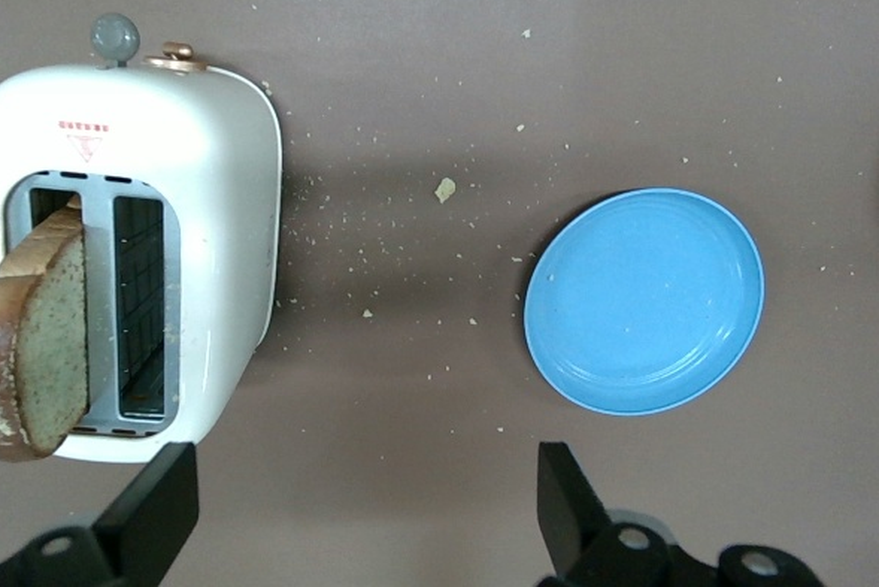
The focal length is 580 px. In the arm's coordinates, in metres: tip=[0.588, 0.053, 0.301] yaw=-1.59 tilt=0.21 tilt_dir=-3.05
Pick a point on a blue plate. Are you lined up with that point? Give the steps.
Blue plate: at (645, 302)
Where the gripper would land: (383, 200)
Error right in the image: about 0.219 m
Error up in the image: about -0.093 m
Image right, in the arm's axes = (cos(yaw), sin(yaw)) = (cos(-1.59), sin(-1.59)) = (-0.019, -1.000)
Image up, in the arm's axes = (-sin(yaw), cos(yaw)) = (1.000, -0.019)
Move = error right * image right + error up * image up = 0.219 * (-0.019, -1.000) + (-0.093) * (1.000, -0.019) = (-0.097, -0.217) m
New position = tip + move = (0.588, 0.053) + (-0.097, -0.217) = (0.491, -0.164) m
Length of the move = sqrt((-0.097)^2 + (-0.217)^2) = 0.238 m
Lined up (within 0.02 m)? 0.238 >= 0.02, so no
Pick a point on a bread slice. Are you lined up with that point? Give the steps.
Bread slice: at (24, 344)
Where the gripper would land: (383, 200)
Error right in the image: about -0.154 m
Error up in the image: about -0.008 m
Image right, in the arm's axes = (cos(yaw), sin(yaw)) = (cos(-1.59), sin(-1.59)) = (-0.019, -1.000)
Image up, in the arm's axes = (-sin(yaw), cos(yaw)) = (1.000, -0.019)
Move = error right * image right + error up * image up = -0.154 * (-0.019, -1.000) + (-0.008) * (1.000, -0.019) = (-0.005, 0.154) m
New position = tip + move = (0.588, 0.053) + (-0.005, 0.154) = (0.583, 0.207) m
Length of the move = sqrt((-0.005)^2 + 0.154^2) = 0.154 m
Lined up (within 0.02 m)? 0.154 >= 0.02, so no
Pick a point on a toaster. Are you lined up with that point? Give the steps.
Toaster: at (164, 145)
Where the gripper would land: (383, 200)
Error right in the image: about -0.103 m
Error up in the image: about 0.069 m
Image right, in the arm's axes = (cos(yaw), sin(yaw)) = (cos(-1.59), sin(-1.59)) = (-0.019, -1.000)
Image up, in the arm's axes = (-sin(yaw), cos(yaw)) = (1.000, -0.019)
Move = error right * image right + error up * image up = -0.103 * (-0.019, -1.000) + 0.069 * (1.000, -0.019) = (0.071, 0.102) m
New position = tip + move = (0.588, 0.053) + (0.071, 0.102) = (0.659, 0.155) m
Length of the move = sqrt(0.071^2 + 0.102^2) = 0.124 m
Lined up (within 0.02 m)? 0.124 >= 0.02, so no
